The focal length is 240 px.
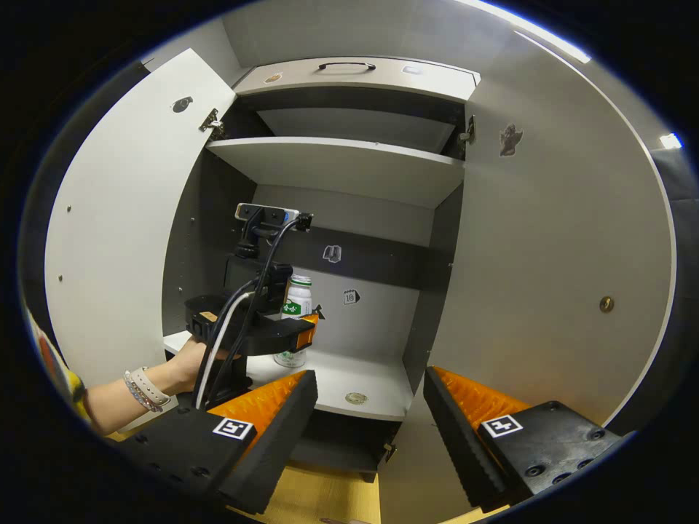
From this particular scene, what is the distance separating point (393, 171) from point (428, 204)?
0.175 meters

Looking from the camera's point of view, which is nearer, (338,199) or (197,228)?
(197,228)

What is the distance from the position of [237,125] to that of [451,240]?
0.557 meters

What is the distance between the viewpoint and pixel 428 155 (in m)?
0.310

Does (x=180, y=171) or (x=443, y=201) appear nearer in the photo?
(x=180, y=171)

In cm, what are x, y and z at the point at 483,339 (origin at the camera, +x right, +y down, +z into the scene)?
(11.6, 7.7, 16.8)

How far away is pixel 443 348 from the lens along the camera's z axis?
0.810 ft

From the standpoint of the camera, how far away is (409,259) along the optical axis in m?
0.566

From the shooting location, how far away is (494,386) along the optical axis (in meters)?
0.126

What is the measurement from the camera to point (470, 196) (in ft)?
0.858

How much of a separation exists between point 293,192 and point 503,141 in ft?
1.777

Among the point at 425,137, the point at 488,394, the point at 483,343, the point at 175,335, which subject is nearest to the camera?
the point at 488,394

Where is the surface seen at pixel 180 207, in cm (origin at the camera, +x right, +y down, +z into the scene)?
(-32.8, -12.1, 34.9)

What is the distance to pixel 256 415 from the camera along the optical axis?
0.081m

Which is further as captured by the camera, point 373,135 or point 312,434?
point 373,135

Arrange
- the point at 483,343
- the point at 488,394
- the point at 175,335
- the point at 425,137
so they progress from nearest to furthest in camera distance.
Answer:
1. the point at 488,394
2. the point at 483,343
3. the point at 175,335
4. the point at 425,137

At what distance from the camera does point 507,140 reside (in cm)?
15.9

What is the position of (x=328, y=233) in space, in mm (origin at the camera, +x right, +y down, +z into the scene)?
(-56, -84, 593)

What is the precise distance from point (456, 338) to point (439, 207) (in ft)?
1.279

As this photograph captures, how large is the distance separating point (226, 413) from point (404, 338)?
0.544m

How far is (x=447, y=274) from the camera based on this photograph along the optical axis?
36.3 cm

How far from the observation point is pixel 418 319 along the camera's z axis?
0.504 m

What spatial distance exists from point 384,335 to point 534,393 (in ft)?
1.649
